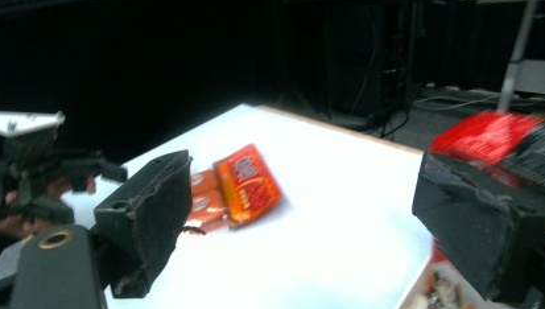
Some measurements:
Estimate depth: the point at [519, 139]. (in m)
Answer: around 0.15 m
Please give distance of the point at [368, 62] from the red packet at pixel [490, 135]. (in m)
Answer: around 1.48 m
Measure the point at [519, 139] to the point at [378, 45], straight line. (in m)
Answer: around 1.46 m
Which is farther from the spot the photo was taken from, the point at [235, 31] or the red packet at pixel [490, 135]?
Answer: the point at [235, 31]
